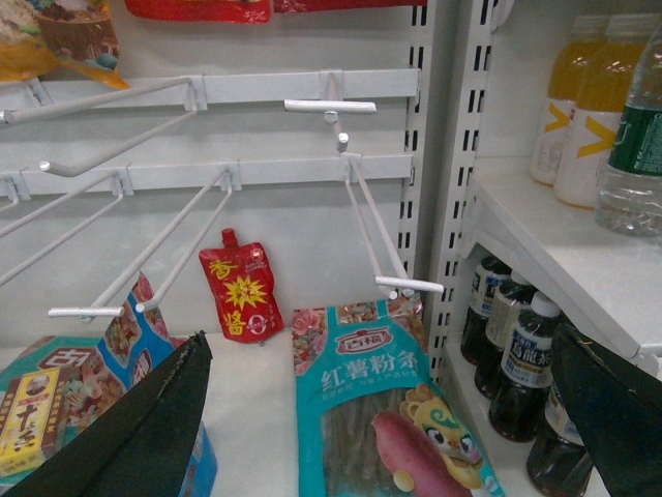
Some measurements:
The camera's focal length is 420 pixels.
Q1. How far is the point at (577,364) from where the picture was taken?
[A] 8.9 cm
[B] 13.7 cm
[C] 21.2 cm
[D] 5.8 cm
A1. A

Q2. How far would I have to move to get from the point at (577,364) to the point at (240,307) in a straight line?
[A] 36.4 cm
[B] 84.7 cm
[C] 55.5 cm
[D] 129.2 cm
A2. C

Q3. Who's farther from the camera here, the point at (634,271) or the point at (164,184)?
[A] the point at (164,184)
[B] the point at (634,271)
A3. A

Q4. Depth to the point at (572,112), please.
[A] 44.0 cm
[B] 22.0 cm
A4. A

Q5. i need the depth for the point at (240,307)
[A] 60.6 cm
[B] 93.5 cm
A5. A

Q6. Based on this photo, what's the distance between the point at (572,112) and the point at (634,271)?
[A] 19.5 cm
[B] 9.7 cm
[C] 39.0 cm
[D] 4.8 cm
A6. A

